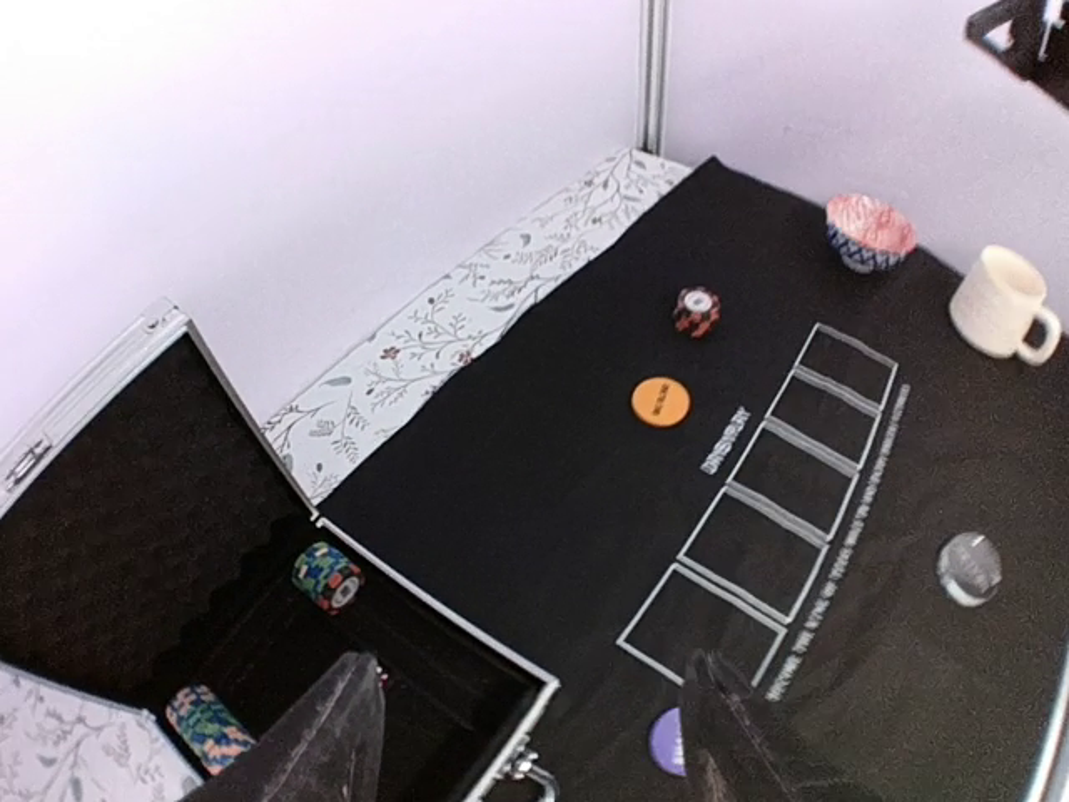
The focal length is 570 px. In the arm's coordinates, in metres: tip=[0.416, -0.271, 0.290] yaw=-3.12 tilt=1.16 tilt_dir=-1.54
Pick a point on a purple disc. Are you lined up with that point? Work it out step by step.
Purple disc: at (665, 736)
Where the gripper would land, going straight down: (544, 767)
Error right in the image ≈ 0.077 m
Error up in the image ≈ 0.016 m
Image right, in the arm's axes = (cos(yaw), sin(yaw)) = (cos(-3.12), sin(-3.12)) = (-1.000, -0.022)
Image up, in the arm's axes = (-sin(yaw), cos(yaw)) = (0.022, -1.000)
Move = error right × image right + error up × image up = 0.077 × (-1.000, -0.022) + 0.016 × (0.022, -1.000) = (-0.077, -0.018) m
Target = tip + move = (0.416, -0.271) + (-0.077, -0.018) = (0.339, -0.289) m
Length of the move = √((-0.077)² + (-0.018)²) = 0.079 m
Lined up (within 0.02 m)? 0.079 ≥ 0.02, so no
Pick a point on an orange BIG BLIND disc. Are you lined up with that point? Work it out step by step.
Orange BIG BLIND disc: at (658, 400)
Where the gripper would land, going straight down: (544, 767)
Error right in the image ≈ 0.102 m
Error up in the image ≈ 0.286 m
Image right, in the arm's axes = (cos(yaw), sin(yaw)) = (cos(-3.12), sin(-3.12)) = (-1.000, -0.022)
Image up, in the arm's axes = (-sin(yaw), cos(yaw)) = (0.022, -1.000)
Move = error right × image right + error up × image up = 0.102 × (-1.000, -0.022) + 0.286 × (0.022, -1.000) = (-0.096, -0.288) m
Target = tip + move = (0.416, -0.271) + (-0.096, -0.288) = (0.320, -0.559) m
Length of the move = √((-0.096)² + (-0.288)²) = 0.304 m
Lined up (within 0.02 m)? 0.304 ≥ 0.02, so no
